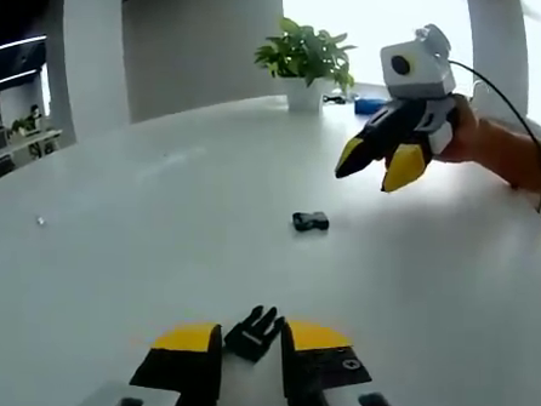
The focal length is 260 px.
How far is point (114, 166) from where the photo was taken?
1.324 feet

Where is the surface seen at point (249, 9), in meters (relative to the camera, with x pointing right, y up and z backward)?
(-0.144, 1.803, -1.888)

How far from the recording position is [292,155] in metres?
0.408

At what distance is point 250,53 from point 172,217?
2.343 m

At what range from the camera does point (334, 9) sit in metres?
1.720

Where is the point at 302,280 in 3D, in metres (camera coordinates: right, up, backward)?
(0.022, -0.052, -0.166)

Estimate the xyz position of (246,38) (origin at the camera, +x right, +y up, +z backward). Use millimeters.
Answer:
(-183, 1540, -2040)

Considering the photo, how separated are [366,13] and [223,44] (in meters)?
1.382

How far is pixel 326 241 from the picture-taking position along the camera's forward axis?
8.05 inches

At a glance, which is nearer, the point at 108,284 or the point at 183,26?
the point at 108,284

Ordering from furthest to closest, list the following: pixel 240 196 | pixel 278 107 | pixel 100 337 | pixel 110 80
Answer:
1. pixel 110 80
2. pixel 278 107
3. pixel 240 196
4. pixel 100 337

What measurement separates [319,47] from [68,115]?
2296 mm

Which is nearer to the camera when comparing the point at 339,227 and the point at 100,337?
the point at 100,337

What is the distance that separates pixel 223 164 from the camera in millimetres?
376

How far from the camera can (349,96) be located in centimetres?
129.1

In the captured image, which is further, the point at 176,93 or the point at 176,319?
the point at 176,93

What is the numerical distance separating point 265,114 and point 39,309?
81.0 cm

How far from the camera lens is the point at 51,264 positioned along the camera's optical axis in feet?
0.538

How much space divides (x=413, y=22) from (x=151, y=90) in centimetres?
293.0

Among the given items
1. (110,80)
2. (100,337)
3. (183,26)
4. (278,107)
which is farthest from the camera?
(183,26)

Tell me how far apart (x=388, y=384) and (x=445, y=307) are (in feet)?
0.237

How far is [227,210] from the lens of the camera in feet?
0.828

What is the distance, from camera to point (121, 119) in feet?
7.313
